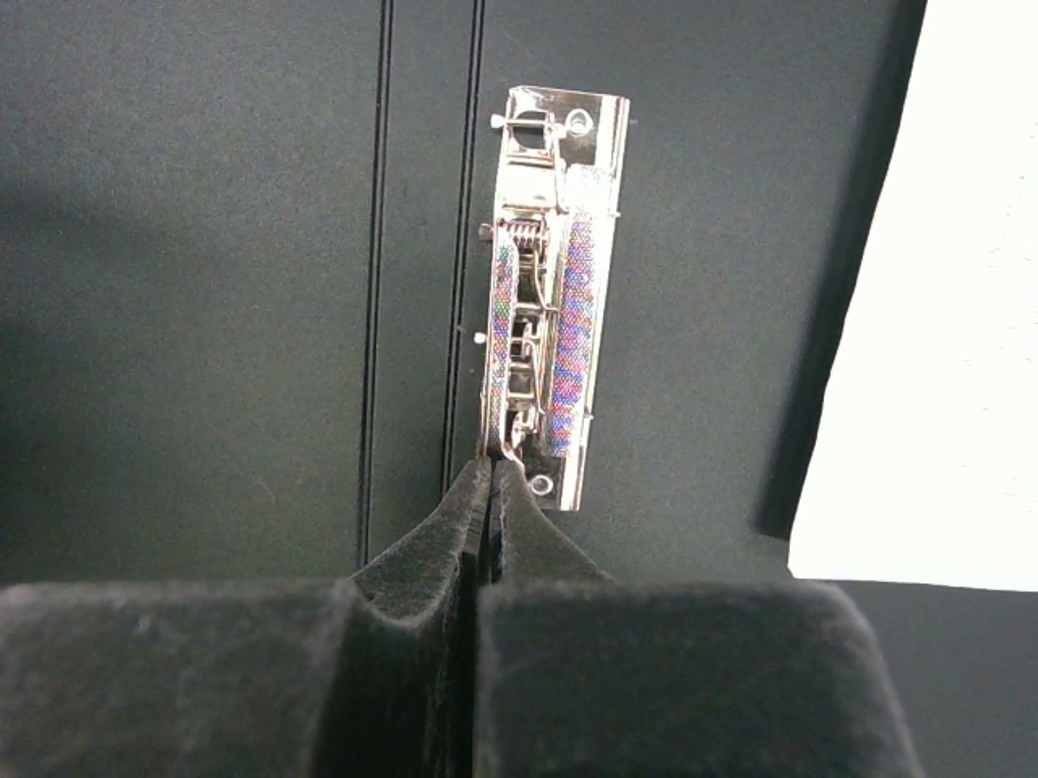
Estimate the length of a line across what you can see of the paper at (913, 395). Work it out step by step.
Real size ≈ 13.4 cm
Edges: (913, 75), (913, 581)
Size in the image = 581 − 75 = 506 px
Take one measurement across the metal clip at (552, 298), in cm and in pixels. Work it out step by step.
Real size ≈ 2.6 cm
Edges: (491, 292), (604, 304)
Size in the image = √((604 − 491)² + (304 − 292)²) = 114 px
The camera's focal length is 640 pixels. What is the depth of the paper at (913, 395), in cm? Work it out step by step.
Depth = focal length × real size ÷ size in the image = 640 × 13.4 ÷ 506 = 16.9 cm
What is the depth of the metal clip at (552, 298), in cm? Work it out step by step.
Depth = focal length × real size ÷ size in the image = 640 × 2.6 ÷ 114 = 14.6 cm
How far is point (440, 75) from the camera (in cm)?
14.0
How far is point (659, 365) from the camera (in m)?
0.159
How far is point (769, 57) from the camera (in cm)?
14.6
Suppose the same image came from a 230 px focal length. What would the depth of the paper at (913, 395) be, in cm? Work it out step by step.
Depth = focal length × real size ÷ size in the image = 230 × 13.4 ÷ 506 = 6.1 cm
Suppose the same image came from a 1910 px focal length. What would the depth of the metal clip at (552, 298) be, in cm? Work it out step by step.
Depth = focal length × real size ÷ size in the image = 1910 × 2.6 ÷ 114 = 43.6 cm
